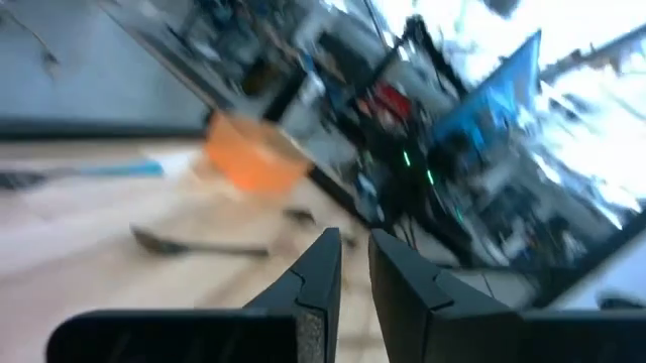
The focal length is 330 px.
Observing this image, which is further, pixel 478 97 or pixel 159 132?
pixel 478 97

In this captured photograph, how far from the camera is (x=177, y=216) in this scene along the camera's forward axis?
371 millimetres

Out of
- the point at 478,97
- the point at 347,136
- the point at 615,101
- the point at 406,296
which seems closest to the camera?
the point at 406,296

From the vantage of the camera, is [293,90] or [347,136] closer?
[347,136]

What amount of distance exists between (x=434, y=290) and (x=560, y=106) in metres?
4.98

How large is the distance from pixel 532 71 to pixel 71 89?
7.933ft

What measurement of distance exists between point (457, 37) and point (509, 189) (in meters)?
2.45

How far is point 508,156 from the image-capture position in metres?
4.77

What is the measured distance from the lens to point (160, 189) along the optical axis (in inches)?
15.42

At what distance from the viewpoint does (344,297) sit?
468mm

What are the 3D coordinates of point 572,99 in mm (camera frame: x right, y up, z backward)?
(3013, 1040, -3945)

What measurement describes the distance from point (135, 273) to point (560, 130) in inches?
196.92

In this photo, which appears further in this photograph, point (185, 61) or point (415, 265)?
point (185, 61)

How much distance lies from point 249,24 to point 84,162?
472.9 cm

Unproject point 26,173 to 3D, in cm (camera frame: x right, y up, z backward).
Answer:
(-26.4, 0.9, -28.5)

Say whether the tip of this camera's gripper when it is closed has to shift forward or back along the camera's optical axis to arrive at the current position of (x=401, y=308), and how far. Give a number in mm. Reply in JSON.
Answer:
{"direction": "back", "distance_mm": 35}

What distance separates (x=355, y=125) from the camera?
1135 mm

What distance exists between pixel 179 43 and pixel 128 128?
443.5 centimetres

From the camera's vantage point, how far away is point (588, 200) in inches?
184.38

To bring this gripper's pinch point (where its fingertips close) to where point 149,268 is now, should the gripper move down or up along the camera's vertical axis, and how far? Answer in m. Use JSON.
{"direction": "down", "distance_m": 0.057}

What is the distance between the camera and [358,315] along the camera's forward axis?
456mm

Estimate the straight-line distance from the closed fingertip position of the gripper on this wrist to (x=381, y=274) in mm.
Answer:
23

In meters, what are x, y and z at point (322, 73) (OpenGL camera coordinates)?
(-0.057, 1.876, -5.495)

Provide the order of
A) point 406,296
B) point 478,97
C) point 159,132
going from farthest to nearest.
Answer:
point 478,97, point 159,132, point 406,296

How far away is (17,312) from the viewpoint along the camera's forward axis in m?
0.20

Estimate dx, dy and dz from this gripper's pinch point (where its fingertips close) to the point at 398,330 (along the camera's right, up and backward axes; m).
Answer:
(0.007, -0.015, 0.033)

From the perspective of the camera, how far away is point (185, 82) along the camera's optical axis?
331.5 cm
